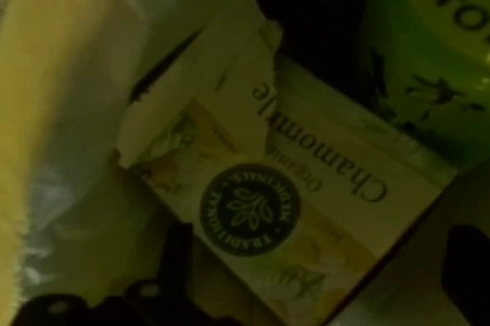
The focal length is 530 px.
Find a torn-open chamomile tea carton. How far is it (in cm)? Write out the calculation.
Location: (300, 184)
Edge pixels: (172, 64), (382, 258)
Size in the image = √((382 - 172)² + (258 - 64)²) = 286 px
Actual size ≈ 8.2 cm
Distance from the camera = focal length · actual size / size in the image = 530 · 8.2 / 286 = 15.2 cm
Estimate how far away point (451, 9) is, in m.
0.11
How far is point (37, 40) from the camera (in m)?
0.09
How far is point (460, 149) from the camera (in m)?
0.16
